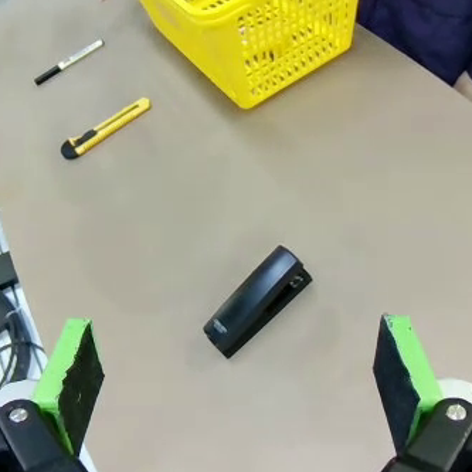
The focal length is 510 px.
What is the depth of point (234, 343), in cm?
47.4
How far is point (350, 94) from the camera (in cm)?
66.3
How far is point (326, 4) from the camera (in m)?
0.608
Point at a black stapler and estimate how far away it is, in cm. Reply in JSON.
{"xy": [281, 277], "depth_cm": 47.3}
